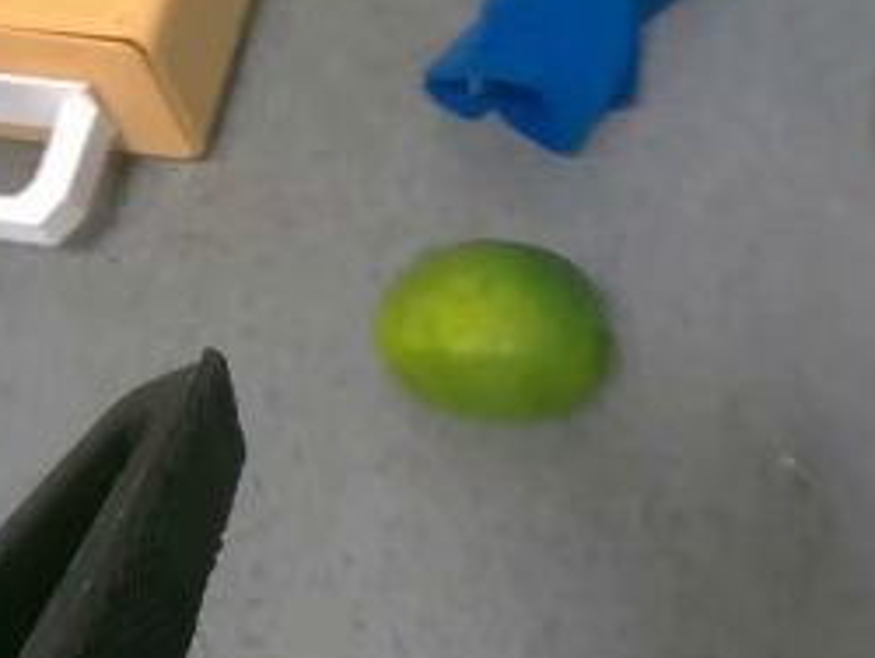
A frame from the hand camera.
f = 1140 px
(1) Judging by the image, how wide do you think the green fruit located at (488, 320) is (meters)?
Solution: 0.082 meters
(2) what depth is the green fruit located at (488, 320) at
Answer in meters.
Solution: 0.386 meters
